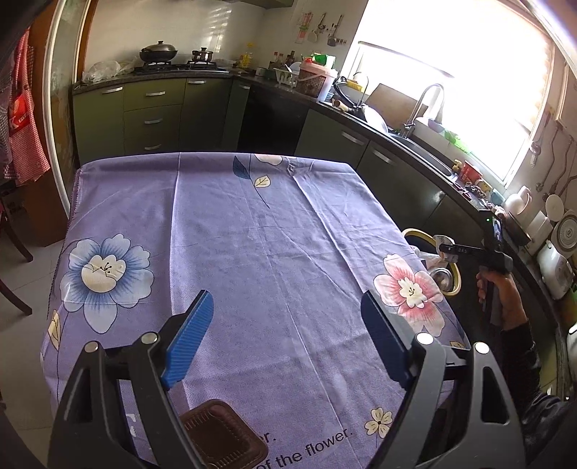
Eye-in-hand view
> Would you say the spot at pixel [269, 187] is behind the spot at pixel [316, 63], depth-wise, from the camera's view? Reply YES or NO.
NO
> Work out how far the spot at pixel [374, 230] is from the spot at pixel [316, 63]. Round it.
1.11 m
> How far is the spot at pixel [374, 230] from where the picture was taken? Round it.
0.42 m
